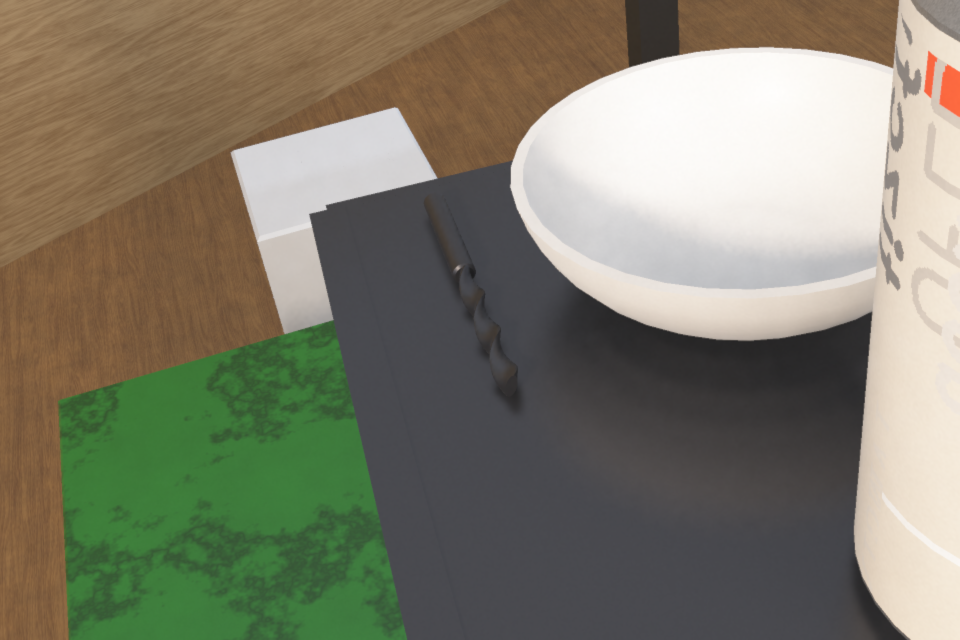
spatial distance the point at (x=378, y=306) to the bowl near (x=716, y=190)	9.7 centimeters
distance from camera to the bowl near (x=716, y=190)	33.3 centimeters
camera-to-point at (x=363, y=602) distance	64.0 centimeters
depth of the point at (x=378, y=306)	31.9 centimeters
depth at the point at (x=933, y=233)	16.7 centimeters
